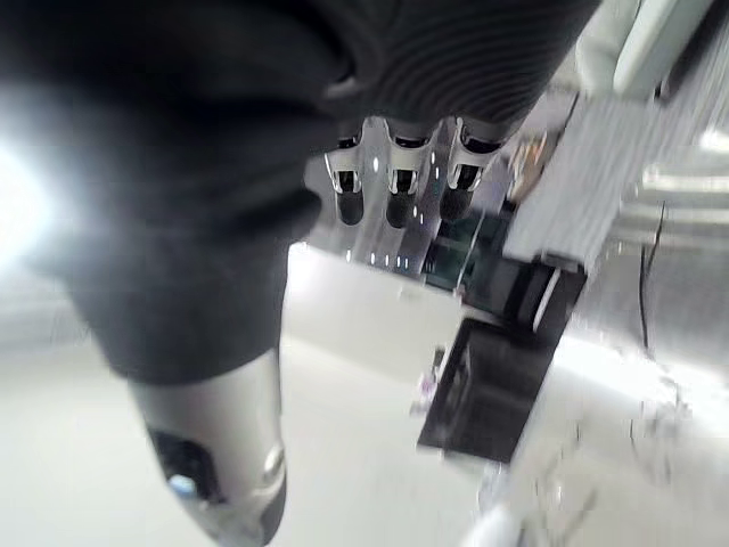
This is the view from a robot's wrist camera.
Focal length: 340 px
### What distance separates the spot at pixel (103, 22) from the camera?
~3.6 cm

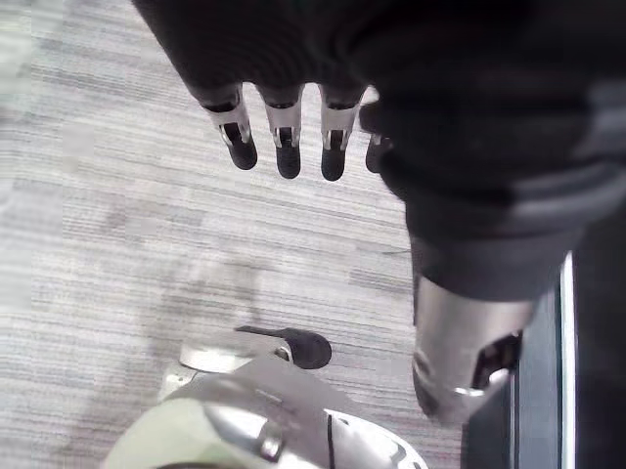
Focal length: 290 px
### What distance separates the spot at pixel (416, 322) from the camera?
~9.7 cm

